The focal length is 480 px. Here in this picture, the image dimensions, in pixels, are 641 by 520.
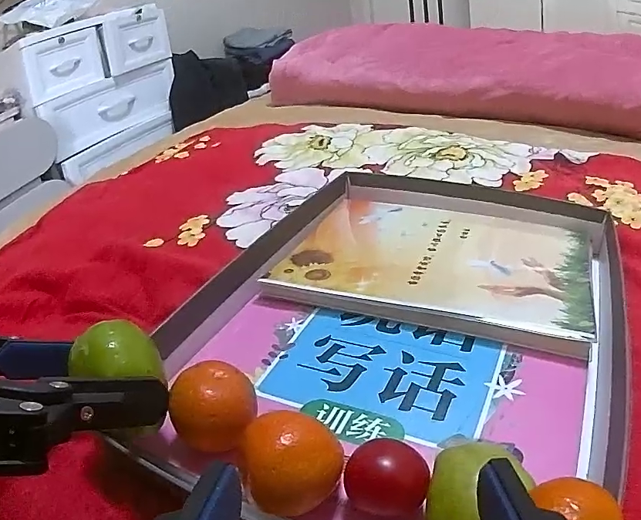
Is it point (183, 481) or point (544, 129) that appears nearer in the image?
point (183, 481)

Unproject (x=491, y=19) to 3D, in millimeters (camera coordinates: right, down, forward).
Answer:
(887, -1370, 2253)

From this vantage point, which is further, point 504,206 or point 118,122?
point 118,122

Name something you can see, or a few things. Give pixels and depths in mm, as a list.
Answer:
- corner orange (587,510): 97 mm
- pale green fruit (457,518): 125 mm

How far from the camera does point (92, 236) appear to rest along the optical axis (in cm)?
41.9

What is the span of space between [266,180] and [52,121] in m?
1.088

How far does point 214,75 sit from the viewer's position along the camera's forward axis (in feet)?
5.368

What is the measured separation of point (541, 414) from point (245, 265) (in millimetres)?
196

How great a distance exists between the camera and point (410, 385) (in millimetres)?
220

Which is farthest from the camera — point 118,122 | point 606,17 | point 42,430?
point 606,17

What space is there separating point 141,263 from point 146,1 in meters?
1.934

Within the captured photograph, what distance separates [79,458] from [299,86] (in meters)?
0.750

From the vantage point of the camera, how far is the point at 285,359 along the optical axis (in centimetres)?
24.9

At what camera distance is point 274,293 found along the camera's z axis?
0.296 m

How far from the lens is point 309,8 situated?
2750 mm

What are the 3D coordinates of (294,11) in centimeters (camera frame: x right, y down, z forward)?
(-18.8, -154.2, 262.3)

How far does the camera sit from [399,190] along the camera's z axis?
385 mm

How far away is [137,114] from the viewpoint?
1456 millimetres
